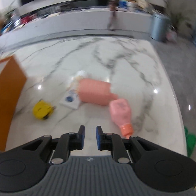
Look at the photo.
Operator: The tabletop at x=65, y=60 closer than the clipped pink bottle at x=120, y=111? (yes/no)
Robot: No
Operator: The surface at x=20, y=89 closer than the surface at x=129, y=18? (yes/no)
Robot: Yes
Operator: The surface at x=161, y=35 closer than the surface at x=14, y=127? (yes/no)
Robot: No
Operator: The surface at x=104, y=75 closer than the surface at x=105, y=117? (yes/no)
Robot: No
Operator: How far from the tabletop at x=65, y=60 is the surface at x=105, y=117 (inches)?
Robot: 10.2
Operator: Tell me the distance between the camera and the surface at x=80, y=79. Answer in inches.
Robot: 11.6
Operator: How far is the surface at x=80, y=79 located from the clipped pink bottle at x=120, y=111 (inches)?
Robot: 5.4
